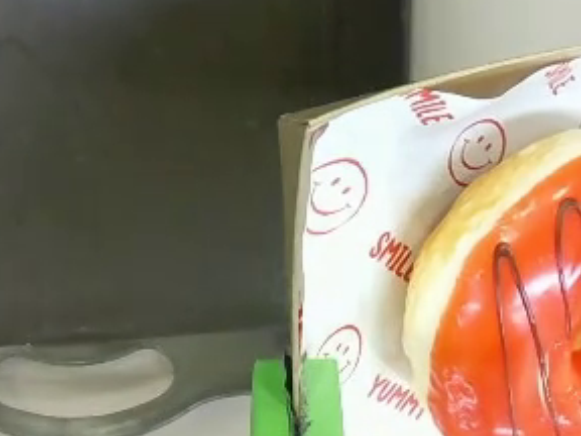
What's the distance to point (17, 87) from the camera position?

Point (17, 87) sits about 272 millimeters away.

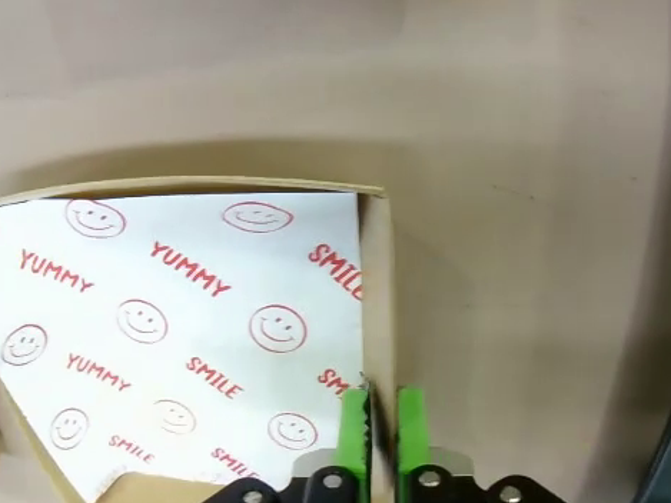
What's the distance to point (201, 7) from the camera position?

Point (201, 7) sits about 122 millimeters away.

